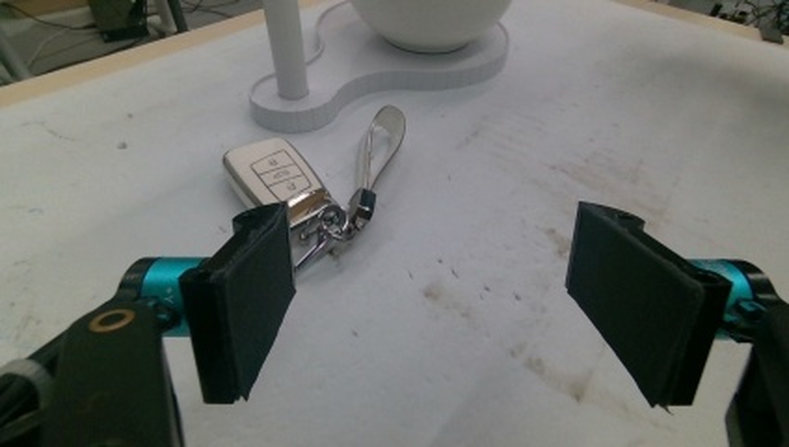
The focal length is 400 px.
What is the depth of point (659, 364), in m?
0.075
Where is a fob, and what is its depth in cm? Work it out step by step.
Pixel: (272, 176)
Edge pixels: (244, 203), (304, 158)
Apparent size = √((304 − 244)² + (203 − 158)²) = 75 px
Actual size ≈ 4.1 cm
Distance from the camera = focal length × actual size / apparent size = 400 × 4.1 / 75 = 21.9 cm
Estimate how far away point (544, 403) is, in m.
0.151
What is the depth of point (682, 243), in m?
0.213
